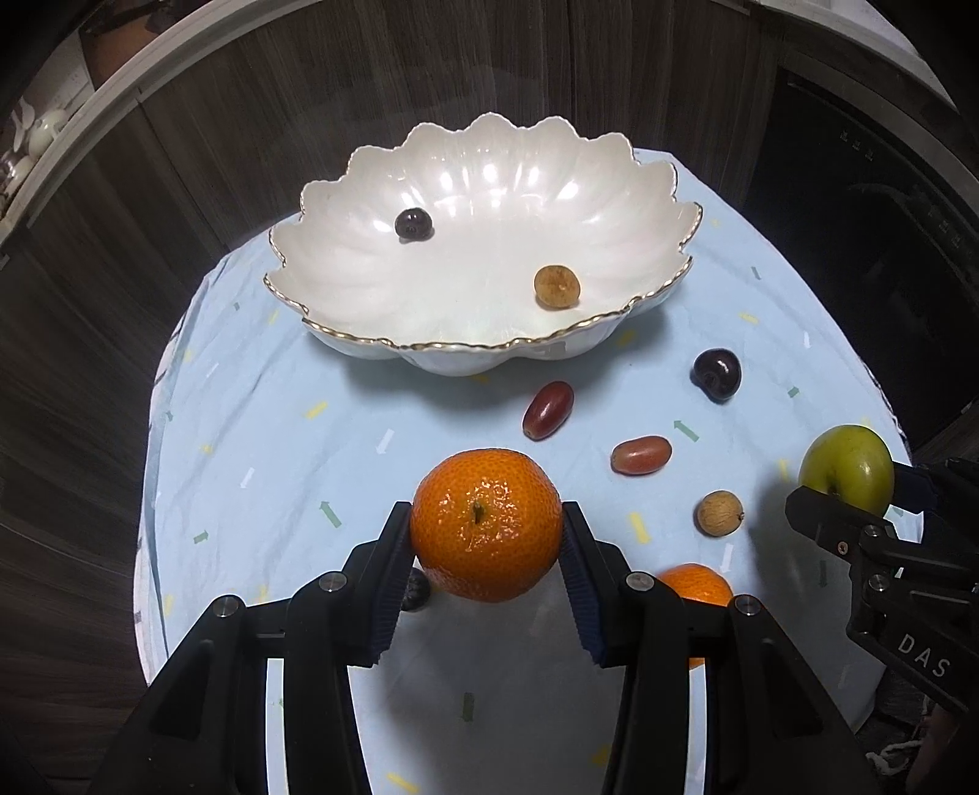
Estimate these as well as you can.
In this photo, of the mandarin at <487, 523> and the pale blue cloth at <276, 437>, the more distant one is the pale blue cloth.
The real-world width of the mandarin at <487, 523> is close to 1.7 inches.
